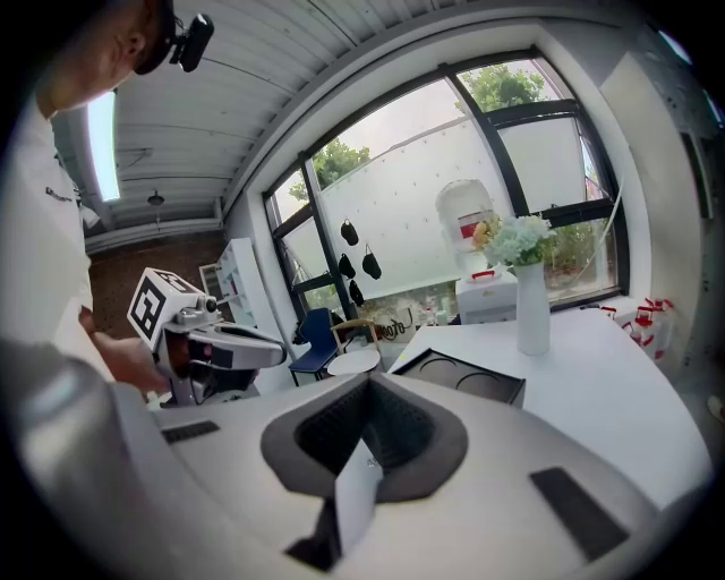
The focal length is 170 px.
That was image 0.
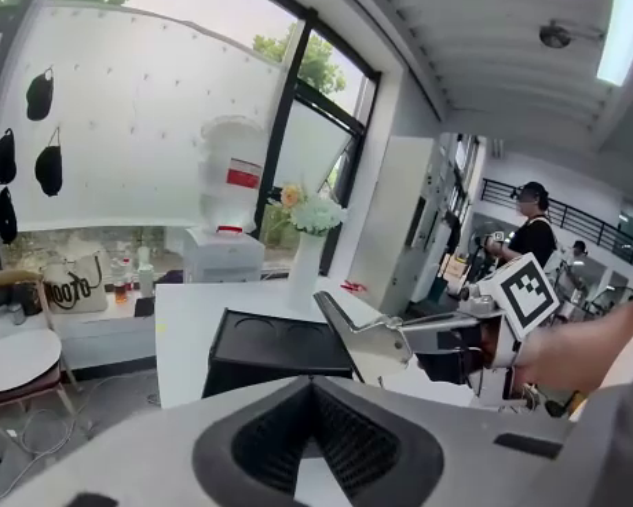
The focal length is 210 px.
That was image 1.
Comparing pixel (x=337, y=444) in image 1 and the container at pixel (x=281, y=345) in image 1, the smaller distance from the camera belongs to pixel (x=337, y=444) in image 1.
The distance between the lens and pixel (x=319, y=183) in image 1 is 1.93 meters.
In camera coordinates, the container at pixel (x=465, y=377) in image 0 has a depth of 0.29 meters.
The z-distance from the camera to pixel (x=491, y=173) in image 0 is 0.95 meters.
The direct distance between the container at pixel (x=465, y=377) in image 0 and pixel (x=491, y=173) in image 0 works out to 1.41 meters.
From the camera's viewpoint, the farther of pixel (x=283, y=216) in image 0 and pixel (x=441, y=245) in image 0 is pixel (x=283, y=216) in image 0.
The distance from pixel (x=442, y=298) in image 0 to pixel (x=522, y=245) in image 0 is 1.27 meters.
